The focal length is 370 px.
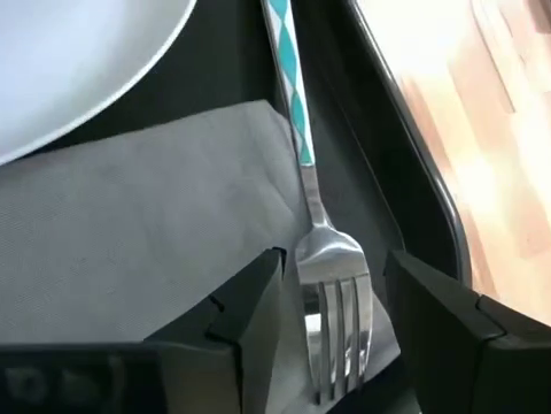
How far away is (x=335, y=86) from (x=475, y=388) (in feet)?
0.505

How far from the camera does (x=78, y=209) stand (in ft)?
0.406

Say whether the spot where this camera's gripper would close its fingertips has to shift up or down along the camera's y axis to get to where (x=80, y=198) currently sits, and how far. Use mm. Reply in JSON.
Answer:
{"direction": "up", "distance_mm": 21}

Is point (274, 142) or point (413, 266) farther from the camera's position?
point (274, 142)

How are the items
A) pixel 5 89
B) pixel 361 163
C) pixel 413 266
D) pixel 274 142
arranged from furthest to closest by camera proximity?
pixel 361 163 → pixel 274 142 → pixel 5 89 → pixel 413 266

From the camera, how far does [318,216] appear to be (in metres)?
0.151

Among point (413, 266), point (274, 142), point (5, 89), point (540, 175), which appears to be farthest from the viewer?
point (540, 175)

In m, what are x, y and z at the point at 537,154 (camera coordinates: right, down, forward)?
(0.188, -0.038, 0.251)

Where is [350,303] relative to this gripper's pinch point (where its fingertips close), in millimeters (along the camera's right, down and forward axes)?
(8, 17, 28)

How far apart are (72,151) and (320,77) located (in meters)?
0.115

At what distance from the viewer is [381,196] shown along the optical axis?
0.589ft

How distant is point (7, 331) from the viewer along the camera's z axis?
0.109m

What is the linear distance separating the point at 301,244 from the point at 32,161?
3.66 inches

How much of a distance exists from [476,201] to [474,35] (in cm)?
13.2

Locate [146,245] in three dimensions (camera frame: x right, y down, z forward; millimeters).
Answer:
(-43, 13, 128)

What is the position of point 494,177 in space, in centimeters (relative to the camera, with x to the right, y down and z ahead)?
(13.9, -1.9, 22.5)

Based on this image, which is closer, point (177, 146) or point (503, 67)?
point (177, 146)

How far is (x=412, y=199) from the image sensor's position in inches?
6.85

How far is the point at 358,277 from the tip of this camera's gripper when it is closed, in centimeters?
3.3

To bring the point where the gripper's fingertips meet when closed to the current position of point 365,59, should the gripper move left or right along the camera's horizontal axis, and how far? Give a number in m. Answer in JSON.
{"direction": "right", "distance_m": 0.024}

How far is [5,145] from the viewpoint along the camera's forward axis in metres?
0.111

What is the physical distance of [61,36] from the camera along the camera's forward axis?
13.3 cm

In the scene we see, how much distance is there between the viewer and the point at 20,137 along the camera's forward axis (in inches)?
4.46

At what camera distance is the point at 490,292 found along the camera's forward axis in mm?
199

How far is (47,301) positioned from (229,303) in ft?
0.235

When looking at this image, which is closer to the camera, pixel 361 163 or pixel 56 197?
pixel 56 197

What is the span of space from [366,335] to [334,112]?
0.342ft
